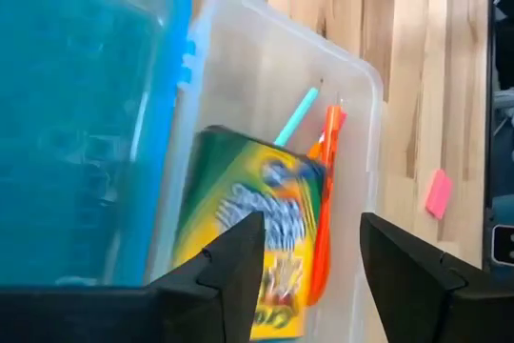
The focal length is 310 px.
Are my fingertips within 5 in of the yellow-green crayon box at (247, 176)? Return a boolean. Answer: true
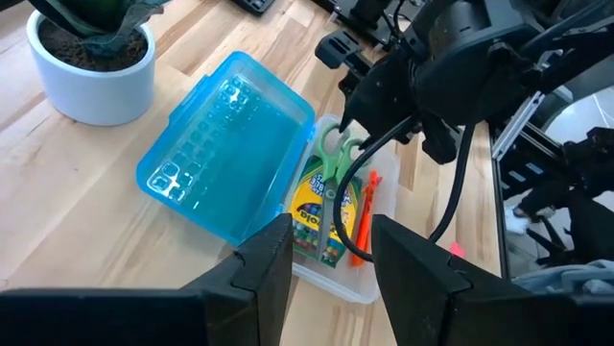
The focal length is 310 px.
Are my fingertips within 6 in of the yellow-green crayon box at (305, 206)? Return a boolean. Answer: false
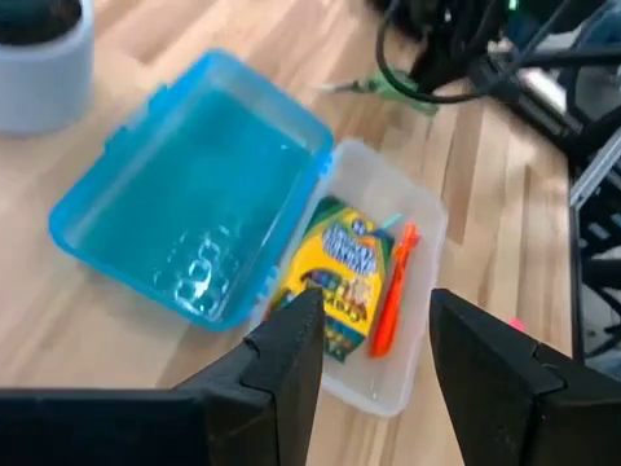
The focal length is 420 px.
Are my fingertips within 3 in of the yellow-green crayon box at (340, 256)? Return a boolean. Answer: false
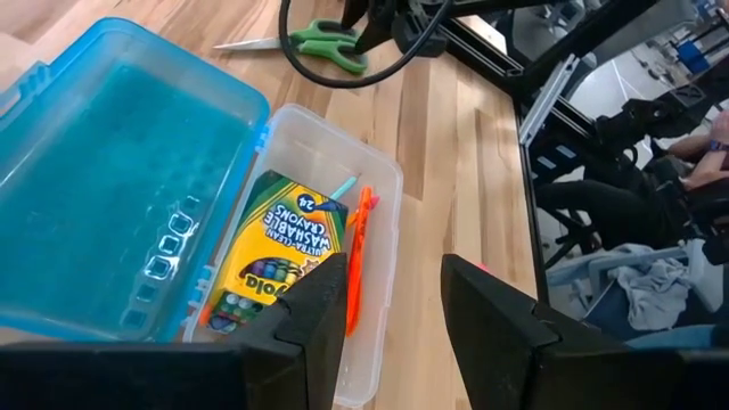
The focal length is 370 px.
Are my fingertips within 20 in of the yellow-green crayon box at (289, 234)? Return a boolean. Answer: true
